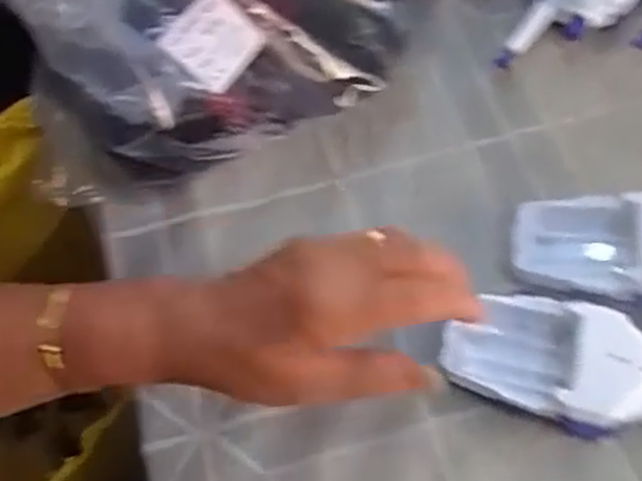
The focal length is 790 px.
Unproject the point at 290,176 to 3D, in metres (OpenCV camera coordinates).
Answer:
(-0.020, -0.041, 0.503)

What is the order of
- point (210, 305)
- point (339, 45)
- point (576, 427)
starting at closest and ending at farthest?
1. point (210, 305)
2. point (576, 427)
3. point (339, 45)

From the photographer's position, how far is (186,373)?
36.3 centimetres

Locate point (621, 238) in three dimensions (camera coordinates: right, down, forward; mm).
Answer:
(169, -1, 439)

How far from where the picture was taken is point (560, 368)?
0.411 meters

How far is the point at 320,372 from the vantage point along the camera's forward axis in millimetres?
349

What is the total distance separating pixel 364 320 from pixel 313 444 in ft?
0.325

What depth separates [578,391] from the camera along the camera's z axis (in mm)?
391

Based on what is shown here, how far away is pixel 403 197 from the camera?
0.498 meters

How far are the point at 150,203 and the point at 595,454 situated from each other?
29.3 centimetres

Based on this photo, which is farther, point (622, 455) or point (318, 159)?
point (318, 159)

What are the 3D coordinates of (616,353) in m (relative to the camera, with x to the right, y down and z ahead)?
(0.151, 0.058, 0.401)

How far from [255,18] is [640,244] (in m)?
0.247

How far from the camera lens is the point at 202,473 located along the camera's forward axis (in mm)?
403

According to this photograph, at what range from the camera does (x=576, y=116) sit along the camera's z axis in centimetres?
51.1

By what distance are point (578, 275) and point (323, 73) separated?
0.613ft

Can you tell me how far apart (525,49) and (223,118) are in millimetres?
234

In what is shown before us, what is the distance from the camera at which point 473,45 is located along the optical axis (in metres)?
0.544

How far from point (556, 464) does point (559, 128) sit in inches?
8.67

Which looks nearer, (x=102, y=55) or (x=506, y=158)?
(x=102, y=55)

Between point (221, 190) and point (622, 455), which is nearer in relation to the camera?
point (622, 455)

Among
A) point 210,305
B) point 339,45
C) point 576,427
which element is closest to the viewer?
point 210,305

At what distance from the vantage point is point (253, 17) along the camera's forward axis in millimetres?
436
